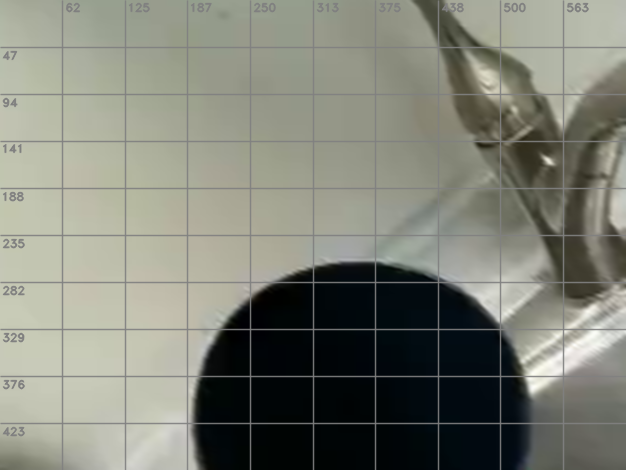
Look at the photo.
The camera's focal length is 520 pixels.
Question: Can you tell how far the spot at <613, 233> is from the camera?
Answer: 13.9 inches.

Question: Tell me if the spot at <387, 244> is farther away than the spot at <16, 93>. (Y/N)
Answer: Y.

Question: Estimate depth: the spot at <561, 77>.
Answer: 17.5 inches.

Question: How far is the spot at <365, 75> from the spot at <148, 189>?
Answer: 7.3 inches.

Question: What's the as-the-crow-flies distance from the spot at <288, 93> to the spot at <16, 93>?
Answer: 7.1 inches.

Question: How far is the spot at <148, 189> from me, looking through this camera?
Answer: 17.1 inches.

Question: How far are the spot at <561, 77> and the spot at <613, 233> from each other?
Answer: 6.0 inches.

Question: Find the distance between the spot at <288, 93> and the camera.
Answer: 16.6 inches.

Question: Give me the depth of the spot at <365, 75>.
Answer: 16.7 inches.

